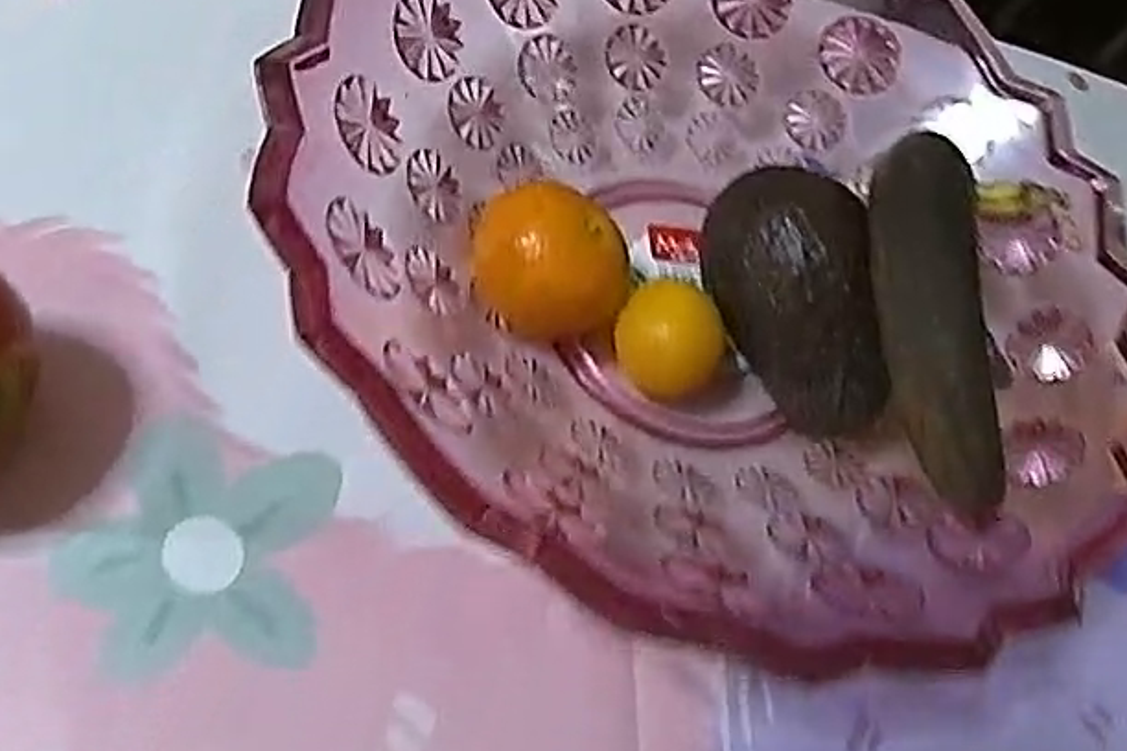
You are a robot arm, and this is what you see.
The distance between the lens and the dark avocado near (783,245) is 30.9 cm.
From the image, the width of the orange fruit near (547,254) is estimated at 4.4 cm.
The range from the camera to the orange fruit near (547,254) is 30.3 cm.
